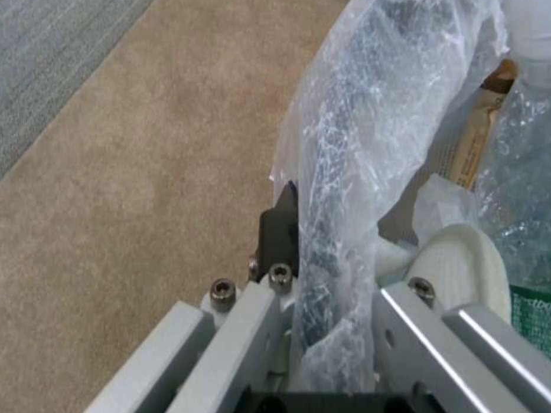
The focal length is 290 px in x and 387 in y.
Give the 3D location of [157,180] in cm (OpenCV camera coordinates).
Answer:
(-21.0, -3.5, 51.7)

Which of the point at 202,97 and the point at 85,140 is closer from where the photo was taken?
the point at 85,140

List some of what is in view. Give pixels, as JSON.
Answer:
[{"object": "bag", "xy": [357, 169]}]

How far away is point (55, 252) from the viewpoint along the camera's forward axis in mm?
438

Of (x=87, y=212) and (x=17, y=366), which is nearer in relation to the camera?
(x=17, y=366)

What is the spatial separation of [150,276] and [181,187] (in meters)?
0.133

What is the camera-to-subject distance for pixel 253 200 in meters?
0.522

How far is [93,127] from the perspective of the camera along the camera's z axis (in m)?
0.557

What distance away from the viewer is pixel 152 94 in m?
0.615

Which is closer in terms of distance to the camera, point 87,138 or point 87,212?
point 87,212

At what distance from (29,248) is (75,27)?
0.464m

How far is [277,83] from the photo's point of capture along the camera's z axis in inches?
26.53

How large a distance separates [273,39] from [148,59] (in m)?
0.310

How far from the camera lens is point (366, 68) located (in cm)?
10.4

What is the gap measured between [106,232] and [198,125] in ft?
0.754

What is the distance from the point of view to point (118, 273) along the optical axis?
43.4 centimetres

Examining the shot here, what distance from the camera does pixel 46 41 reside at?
660 mm

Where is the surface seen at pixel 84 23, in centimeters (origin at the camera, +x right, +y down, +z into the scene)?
(-46.9, -33.6, 70.4)
